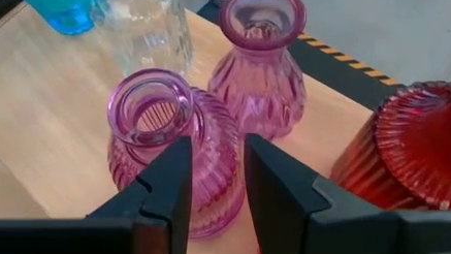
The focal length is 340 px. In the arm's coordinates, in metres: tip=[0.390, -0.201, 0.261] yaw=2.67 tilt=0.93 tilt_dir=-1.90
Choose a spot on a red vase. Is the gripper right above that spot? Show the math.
Red vase: pixel (425, 157)
Where the gripper would land: (235, 220)
Offset right in the picture ~ 0.074 m
Offset up in the picture ~ 0.002 m
Picture right, in the arm's axes = (cos(yaw), sin(yaw)) = (cos(2.67), sin(2.67)) = (-0.891, 0.454)
Picture up, in the arm's axes = (-sin(yaw), cos(yaw)) = (-0.454, -0.891)
Move = offset right * picture right + offset up * picture up = 0.074 * (-0.891, 0.454) + 0.002 * (-0.454, -0.891) = (-0.067, 0.032) m
New position = tip + move = (0.390, -0.201) + (-0.067, 0.032) = (0.323, -0.169) m
Length of the move = sqrt((-0.067)**2 + 0.032**2) = 0.074 m
Lined up (within 0.02 m)? 0.074 >= 0.02, so no
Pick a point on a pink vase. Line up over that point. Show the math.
Pink vase: pixel (256, 82)
Where the gripper would land: (235, 220)
Offset right in the picture ~ 0.018 m
Offset up in the picture ~ 0.053 m
Picture right, in the arm's axes = (cos(yaw), sin(yaw)) = (cos(2.67), sin(2.67)) = (-0.891, 0.454)
Picture up, in the arm's axes = (-sin(yaw), cos(yaw)) = (-0.454, -0.891)
Move = offset right * picture right + offset up * picture up = 0.018 * (-0.891, 0.454) + 0.053 * (-0.454, -0.891) = (-0.040, -0.039) m
New position = tip + move = (0.390, -0.201) + (-0.040, -0.039) = (0.350, -0.240) m
Length of the move = sqrt((-0.040)**2 + (-0.039)**2) = 0.056 m
Already lined up (within 0.02 m)? 0.056 >= 0.02, so no
